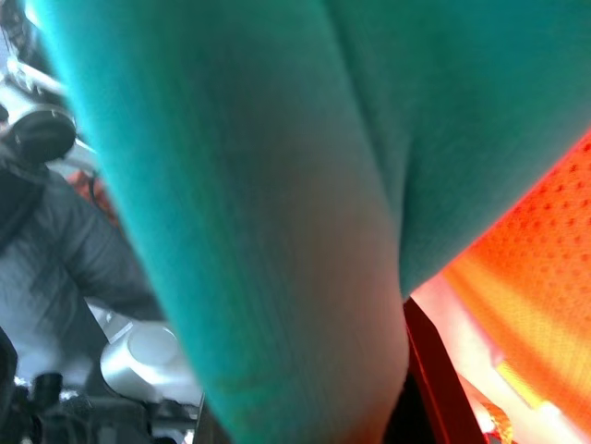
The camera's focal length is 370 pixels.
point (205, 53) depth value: 51mm
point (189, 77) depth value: 51mm
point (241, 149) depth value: 53mm
